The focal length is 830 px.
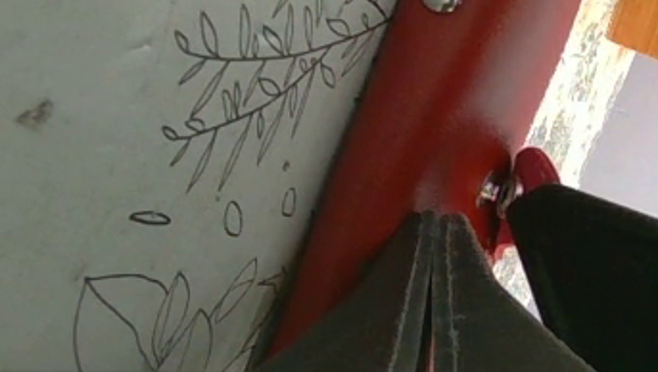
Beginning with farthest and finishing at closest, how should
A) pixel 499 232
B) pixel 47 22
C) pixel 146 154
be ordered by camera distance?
pixel 499 232
pixel 146 154
pixel 47 22

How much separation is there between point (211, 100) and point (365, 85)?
0.140 ft

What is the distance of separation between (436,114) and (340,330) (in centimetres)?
4.9

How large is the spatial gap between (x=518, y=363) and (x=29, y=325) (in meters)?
0.046

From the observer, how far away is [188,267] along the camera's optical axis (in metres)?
0.104

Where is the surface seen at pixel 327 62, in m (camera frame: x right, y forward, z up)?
(0.000, 0.115, 0.017)

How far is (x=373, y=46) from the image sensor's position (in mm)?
127

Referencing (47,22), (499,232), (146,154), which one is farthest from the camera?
(499,232)

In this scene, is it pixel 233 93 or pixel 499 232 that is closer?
pixel 233 93

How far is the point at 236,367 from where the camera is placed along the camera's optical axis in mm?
132

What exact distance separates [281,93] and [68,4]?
41 mm

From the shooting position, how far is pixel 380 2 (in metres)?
0.122

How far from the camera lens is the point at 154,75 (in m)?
0.081

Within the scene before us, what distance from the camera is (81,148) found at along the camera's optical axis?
0.251 ft

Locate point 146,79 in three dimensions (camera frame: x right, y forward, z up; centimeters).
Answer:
(-1.7, 8.1, 1.0)

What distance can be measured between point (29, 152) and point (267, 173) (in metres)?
0.045

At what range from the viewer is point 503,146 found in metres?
0.154

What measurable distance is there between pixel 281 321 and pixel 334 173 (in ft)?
0.088

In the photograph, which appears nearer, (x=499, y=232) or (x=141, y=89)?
(x=141, y=89)

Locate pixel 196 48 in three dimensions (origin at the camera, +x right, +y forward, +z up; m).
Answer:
(-0.013, 0.086, 0.014)

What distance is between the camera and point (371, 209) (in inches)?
5.18

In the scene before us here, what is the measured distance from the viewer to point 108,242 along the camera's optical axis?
0.284 ft

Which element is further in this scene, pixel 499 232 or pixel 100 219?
pixel 499 232
